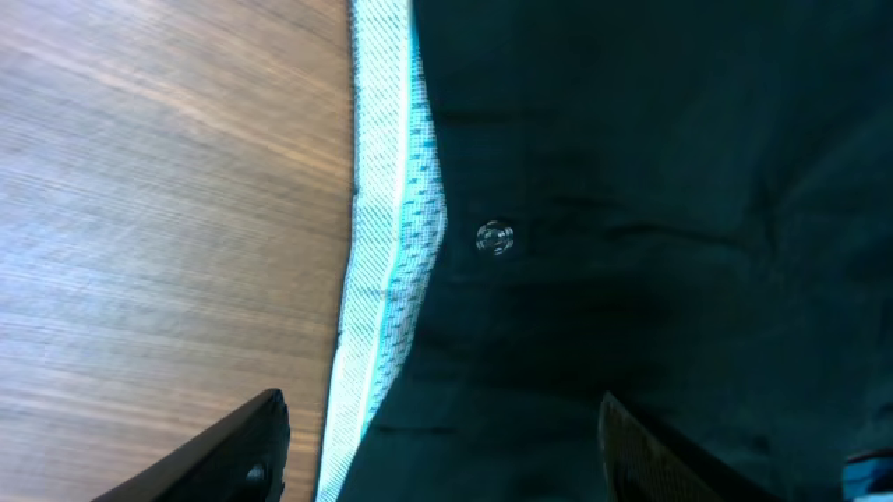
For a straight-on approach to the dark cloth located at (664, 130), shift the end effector 101 millimeters right and 31 millimeters up.
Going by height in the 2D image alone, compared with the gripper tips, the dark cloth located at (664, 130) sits higher.
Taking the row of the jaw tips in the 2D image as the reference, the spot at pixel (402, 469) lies below it.
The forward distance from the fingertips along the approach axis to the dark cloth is 141 millimeters.
